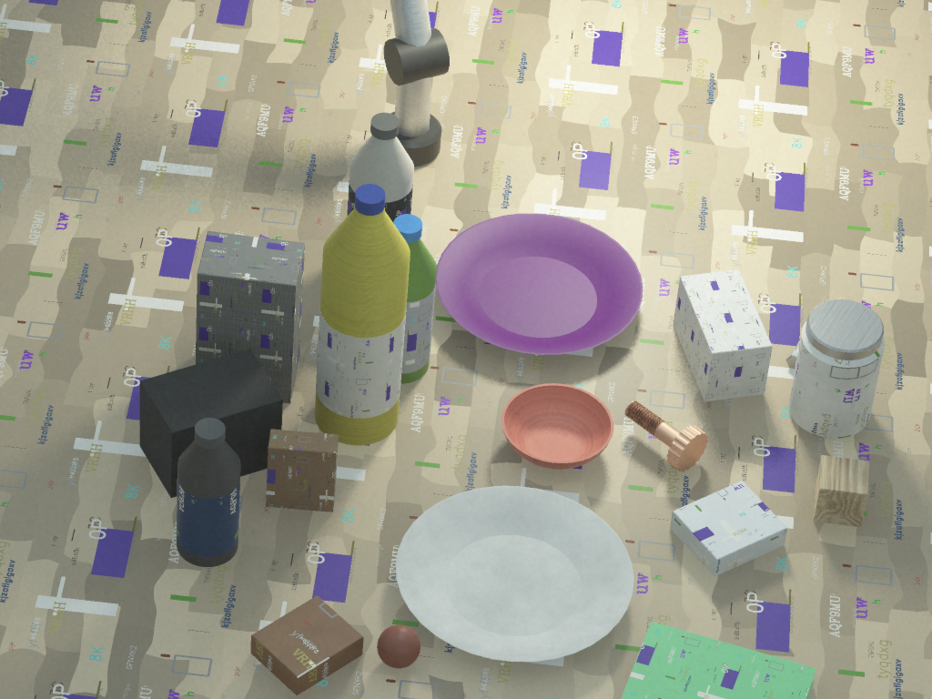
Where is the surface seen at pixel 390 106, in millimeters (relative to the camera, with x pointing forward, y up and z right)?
(4152, 280, -88)

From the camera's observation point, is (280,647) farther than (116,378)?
No

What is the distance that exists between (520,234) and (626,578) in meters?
0.527

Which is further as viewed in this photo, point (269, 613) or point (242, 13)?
point (242, 13)

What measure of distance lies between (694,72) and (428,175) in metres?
0.376

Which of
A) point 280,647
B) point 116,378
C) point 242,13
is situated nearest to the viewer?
point 280,647

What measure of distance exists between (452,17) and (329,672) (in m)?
1.048

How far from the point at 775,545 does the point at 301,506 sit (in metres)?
0.487

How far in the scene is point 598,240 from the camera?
3977 mm

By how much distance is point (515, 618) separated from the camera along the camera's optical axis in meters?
3.587

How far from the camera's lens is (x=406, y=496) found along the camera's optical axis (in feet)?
12.154

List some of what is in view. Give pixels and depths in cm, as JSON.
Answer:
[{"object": "box", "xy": [307, 645], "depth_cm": 351.1}]

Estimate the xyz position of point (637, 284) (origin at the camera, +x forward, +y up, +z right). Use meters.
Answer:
(3.926, 0.071, 0.187)

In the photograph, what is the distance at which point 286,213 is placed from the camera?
4007mm

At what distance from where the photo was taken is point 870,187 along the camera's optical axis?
4106 mm

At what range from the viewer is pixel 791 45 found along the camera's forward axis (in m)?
4.283

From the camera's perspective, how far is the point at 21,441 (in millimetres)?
3725

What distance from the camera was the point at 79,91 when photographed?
4.135 metres
